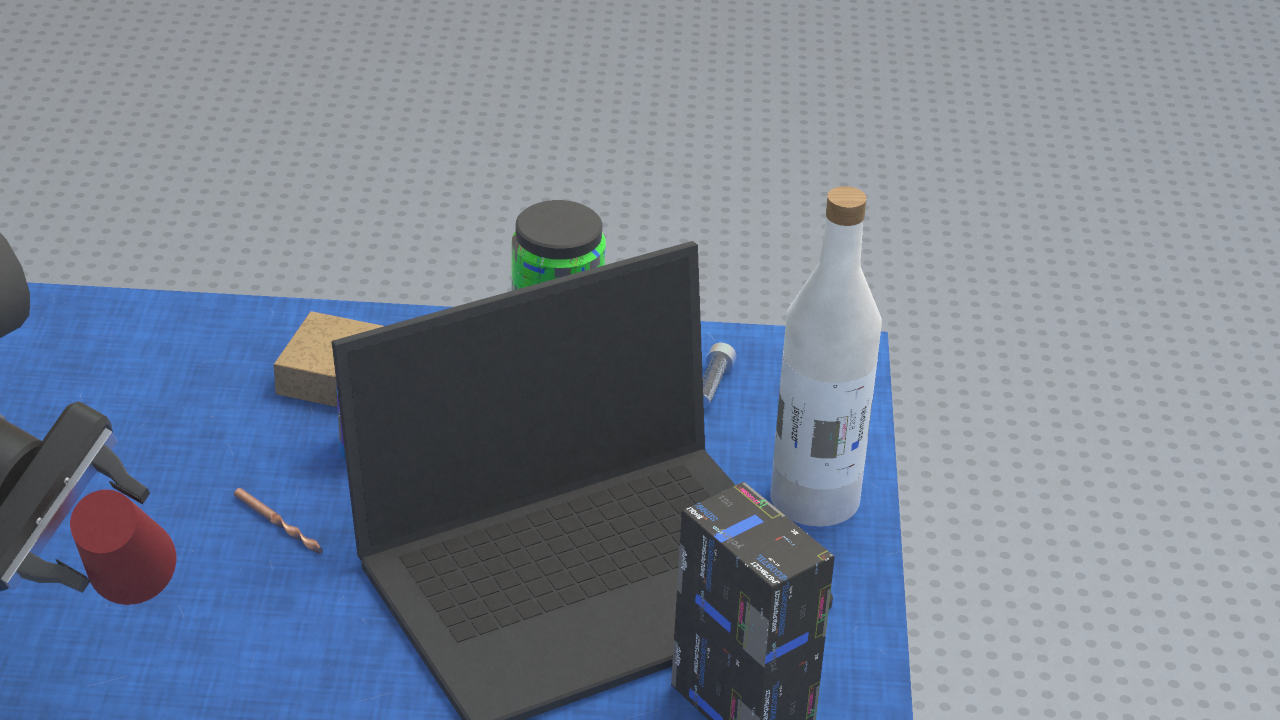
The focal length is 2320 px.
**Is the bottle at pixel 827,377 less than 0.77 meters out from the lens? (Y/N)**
N

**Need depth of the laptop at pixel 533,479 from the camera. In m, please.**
1.91 meters

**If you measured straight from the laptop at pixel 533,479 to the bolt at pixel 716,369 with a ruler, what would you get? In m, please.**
0.24 meters

